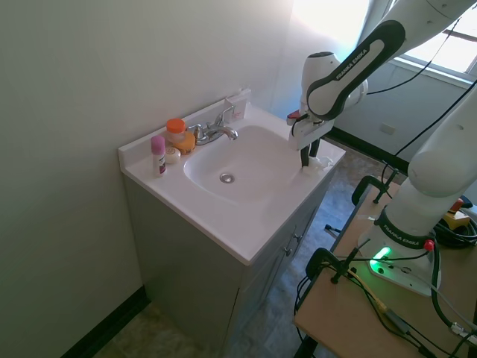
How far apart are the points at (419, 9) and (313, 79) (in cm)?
27.9
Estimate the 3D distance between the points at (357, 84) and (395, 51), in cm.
9.0
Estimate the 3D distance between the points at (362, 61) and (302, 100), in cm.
23.7
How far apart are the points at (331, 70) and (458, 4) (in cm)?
28.7
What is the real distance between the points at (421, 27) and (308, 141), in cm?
39.6
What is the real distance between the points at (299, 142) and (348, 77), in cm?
24.7
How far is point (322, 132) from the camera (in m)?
0.924
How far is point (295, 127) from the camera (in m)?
0.829
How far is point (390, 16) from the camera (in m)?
0.570
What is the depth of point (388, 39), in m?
0.569
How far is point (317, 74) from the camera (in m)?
0.771
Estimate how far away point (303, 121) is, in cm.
84.7
